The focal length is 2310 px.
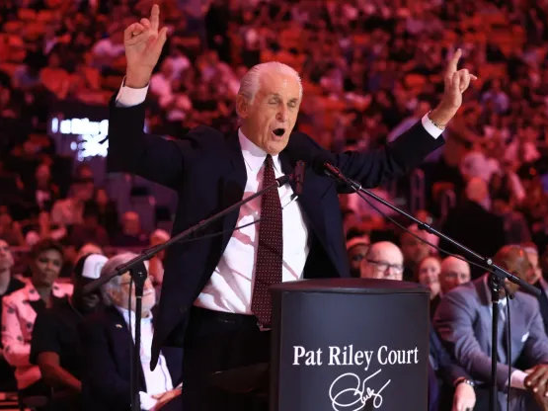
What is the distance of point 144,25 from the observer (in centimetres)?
626

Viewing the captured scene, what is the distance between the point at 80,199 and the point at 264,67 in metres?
15.2

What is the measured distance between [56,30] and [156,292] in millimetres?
16072

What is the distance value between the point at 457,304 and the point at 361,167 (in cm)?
437

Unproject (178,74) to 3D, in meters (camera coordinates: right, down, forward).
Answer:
(-1.20, -1.64, 29.03)

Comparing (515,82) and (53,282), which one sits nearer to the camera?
(53,282)

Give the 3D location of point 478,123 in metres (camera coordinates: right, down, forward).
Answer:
(2.66, -1.07, 30.12)

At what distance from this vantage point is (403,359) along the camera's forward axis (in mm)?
6033

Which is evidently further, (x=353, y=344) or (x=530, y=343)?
(x=530, y=343)

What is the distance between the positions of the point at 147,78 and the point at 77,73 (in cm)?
2082

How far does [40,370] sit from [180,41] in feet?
61.6

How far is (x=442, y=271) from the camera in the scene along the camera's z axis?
14.1 metres

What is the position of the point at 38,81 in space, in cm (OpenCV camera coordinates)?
(-270, -142, 2649)

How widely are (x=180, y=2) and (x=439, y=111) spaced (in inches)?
984

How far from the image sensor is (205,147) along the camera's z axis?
6991 mm

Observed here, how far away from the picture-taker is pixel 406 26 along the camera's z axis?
35199mm

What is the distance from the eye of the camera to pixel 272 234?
22.3 ft

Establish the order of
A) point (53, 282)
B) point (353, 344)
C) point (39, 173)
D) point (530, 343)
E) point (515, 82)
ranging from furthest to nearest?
point (515, 82) → point (39, 173) → point (53, 282) → point (530, 343) → point (353, 344)

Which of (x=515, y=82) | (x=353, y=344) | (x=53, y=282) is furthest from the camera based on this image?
(x=515, y=82)

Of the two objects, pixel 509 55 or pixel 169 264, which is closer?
pixel 169 264

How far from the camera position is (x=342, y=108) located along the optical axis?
29864 mm

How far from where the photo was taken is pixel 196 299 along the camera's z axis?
6.83m

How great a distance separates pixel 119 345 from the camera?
10.5 metres
